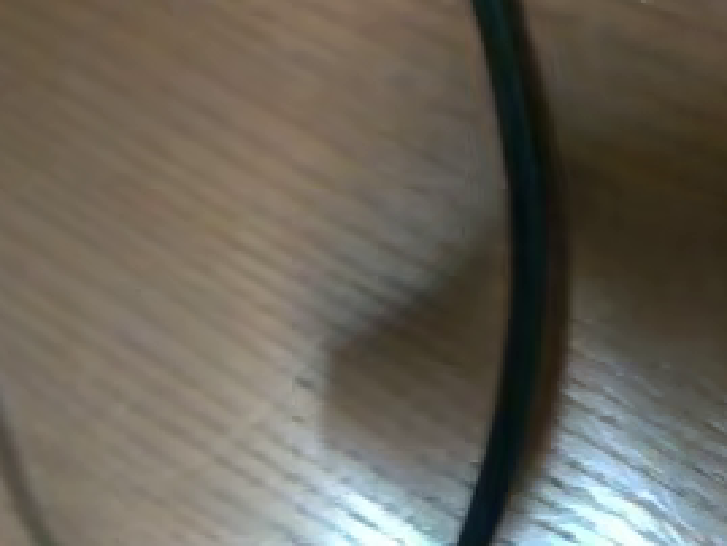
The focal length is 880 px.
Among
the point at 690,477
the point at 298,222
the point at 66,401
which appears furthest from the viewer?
the point at 66,401

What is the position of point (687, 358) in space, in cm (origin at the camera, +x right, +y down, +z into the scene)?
(4.1, 1.1, 10.8)

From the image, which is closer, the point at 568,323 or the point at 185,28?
the point at 568,323

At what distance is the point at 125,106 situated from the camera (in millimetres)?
142

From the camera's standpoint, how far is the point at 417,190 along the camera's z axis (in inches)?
4.81

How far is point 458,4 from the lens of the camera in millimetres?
118

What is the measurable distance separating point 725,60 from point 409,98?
42 millimetres

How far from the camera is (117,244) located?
0.145 m

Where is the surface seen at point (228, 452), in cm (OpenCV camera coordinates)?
(-2.1, 2.8, 13.9)

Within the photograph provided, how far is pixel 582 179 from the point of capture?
0.369ft

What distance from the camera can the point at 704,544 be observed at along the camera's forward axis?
0.355 ft

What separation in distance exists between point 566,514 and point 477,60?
6.2 cm

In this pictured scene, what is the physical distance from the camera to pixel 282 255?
0.132 meters

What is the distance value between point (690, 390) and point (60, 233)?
10.2 centimetres

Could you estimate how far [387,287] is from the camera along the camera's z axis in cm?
12.5

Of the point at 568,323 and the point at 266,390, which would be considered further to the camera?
the point at 266,390

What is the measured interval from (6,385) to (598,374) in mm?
103

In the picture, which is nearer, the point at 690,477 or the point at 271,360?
the point at 690,477

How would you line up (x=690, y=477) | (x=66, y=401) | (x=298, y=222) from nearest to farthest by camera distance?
(x=690, y=477), (x=298, y=222), (x=66, y=401)

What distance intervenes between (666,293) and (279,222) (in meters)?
0.057

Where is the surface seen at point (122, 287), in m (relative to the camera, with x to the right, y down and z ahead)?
(-0.038, 0.003, 0.145)

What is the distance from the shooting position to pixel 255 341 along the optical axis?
13.5 centimetres

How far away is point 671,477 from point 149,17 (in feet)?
0.332
